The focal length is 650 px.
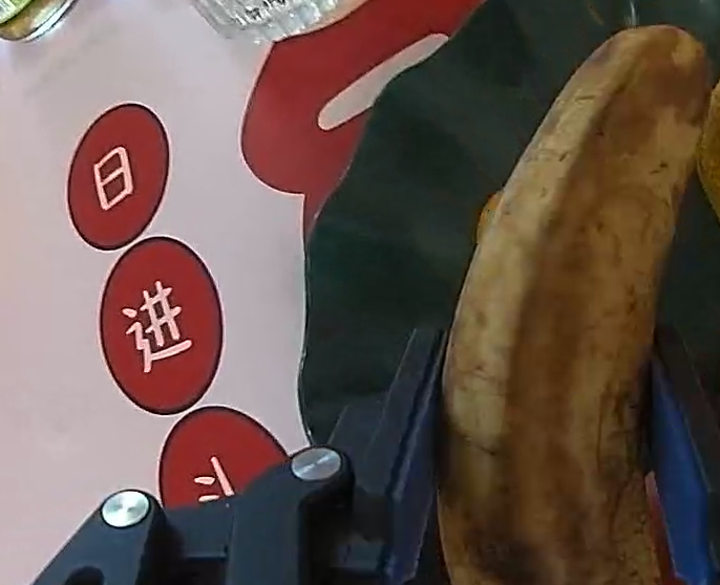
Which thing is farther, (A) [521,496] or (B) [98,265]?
(B) [98,265]

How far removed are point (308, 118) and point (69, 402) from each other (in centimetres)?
14.3

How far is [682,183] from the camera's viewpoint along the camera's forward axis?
0.11 meters

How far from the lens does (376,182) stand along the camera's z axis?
7.21 inches

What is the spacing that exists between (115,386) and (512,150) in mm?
164

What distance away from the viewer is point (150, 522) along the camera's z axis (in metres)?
0.08

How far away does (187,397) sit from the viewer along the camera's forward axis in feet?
0.71

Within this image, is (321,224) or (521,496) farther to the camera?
(321,224)

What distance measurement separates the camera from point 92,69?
273 millimetres

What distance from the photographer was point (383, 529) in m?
0.08

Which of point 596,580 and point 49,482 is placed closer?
point 596,580

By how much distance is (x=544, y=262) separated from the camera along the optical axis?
99 millimetres

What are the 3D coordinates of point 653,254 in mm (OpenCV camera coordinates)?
(50, -6, 102)

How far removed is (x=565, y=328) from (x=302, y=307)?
0.12 meters

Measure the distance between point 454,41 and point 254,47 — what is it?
0.10m

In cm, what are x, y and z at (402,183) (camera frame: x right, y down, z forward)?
(1.2, -3.1, 18.3)

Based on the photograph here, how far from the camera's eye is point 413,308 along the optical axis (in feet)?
0.59

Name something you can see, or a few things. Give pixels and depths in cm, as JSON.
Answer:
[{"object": "dark green plate", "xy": [390, 143], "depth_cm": 18.4}, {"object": "brown-spotted banana", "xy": [580, 342], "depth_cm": 9.7}]
